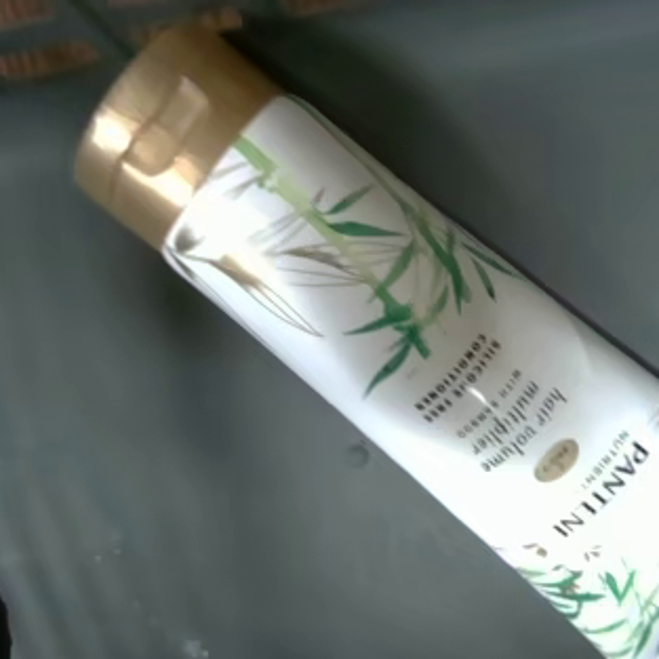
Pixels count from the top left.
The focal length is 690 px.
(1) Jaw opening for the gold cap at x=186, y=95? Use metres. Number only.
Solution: 0.025
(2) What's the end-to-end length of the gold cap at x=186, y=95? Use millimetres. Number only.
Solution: 44
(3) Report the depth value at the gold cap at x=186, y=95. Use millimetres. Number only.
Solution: 141
